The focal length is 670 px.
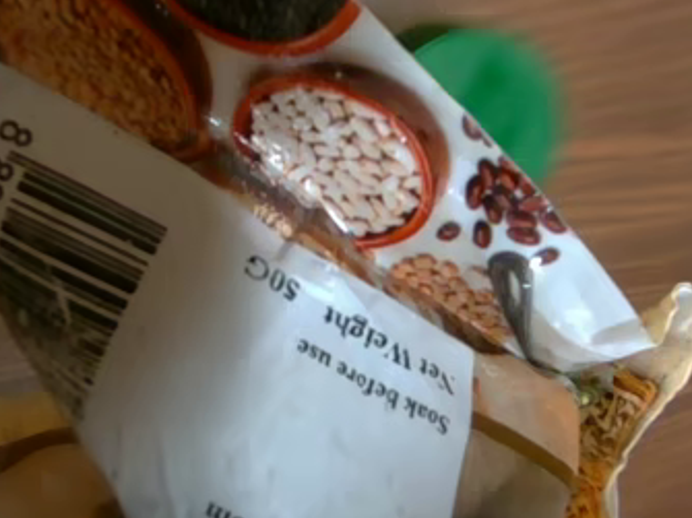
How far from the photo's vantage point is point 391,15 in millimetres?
264

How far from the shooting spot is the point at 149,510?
2.15 inches

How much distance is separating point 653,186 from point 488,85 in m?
0.18

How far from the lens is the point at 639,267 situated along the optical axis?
35.8 cm

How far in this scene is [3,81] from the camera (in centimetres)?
6.4

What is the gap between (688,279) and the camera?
373 mm

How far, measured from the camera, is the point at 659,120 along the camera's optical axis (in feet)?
1.07

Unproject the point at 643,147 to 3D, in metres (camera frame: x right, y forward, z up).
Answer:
(0.143, 0.328, 0.053)

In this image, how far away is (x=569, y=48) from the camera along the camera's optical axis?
0.29 meters

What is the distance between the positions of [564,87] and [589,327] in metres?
0.24

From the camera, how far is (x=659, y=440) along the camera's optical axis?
42.1 centimetres

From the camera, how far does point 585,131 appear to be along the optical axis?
31.4 centimetres

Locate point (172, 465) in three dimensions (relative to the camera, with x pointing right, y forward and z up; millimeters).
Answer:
(-14, 55, -17)

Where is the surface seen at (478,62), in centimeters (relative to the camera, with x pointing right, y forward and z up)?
(3.8, 19.8, 5.7)

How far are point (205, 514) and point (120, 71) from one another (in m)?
0.04
